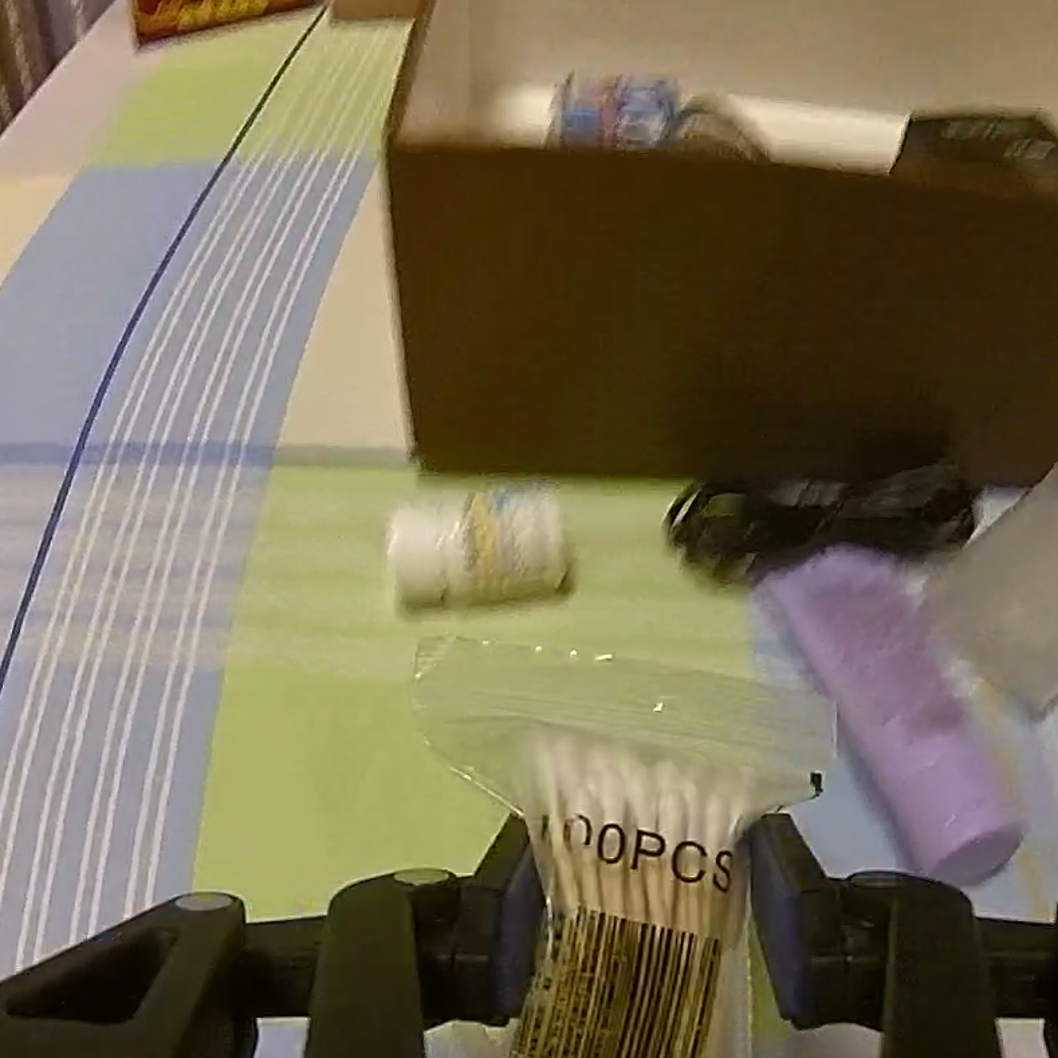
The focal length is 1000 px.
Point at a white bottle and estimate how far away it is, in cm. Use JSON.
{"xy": [491, 543], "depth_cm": 26.4}
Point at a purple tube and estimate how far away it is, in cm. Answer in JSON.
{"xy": [856, 628], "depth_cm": 27.2}
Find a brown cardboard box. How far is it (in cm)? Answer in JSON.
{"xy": [818, 307], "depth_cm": 25.2}
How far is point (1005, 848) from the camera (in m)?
0.230
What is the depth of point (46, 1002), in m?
0.073
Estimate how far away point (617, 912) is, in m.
0.133
